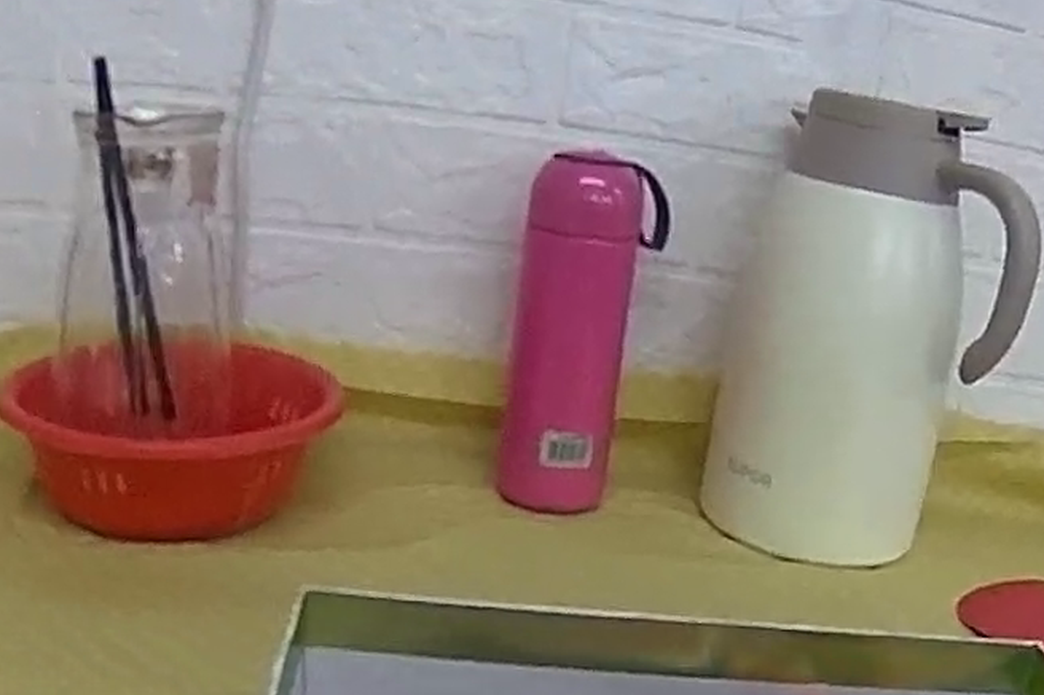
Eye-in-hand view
**Question:** Which of the cream jug or the pink bottle near (568, 329) would come nearer the other if slid leftward in the camera's view?
**Answer:** the cream jug

**Question:** Measuring each object's horizontal distance from the right edge of the image, which is closer, the cream jug or the pink bottle near (568, 329)?
**Answer:** the cream jug

